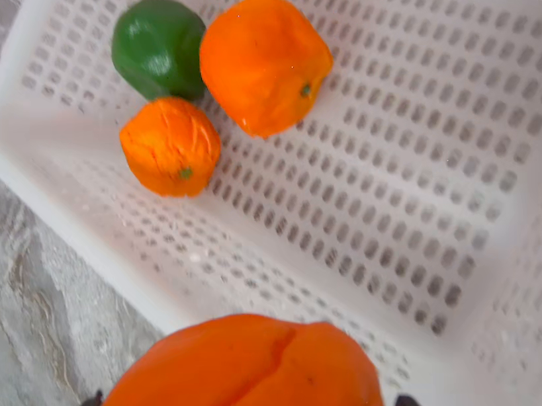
Determine the physical width of the orange fruit located at (169, 137).
A) 0.063m B) 0.038m
Answer:
A
Give me the range from the camera to the orange fruit located at (169, 137).
A) 0.558m B) 0.282m
Answer:
B
What's the 3D distance the green fruit located at (159, 30) to the orange fruit located at (169, 137)?
A) 0.067m B) 0.108m C) 0.042m D) 0.174m
Answer:
A
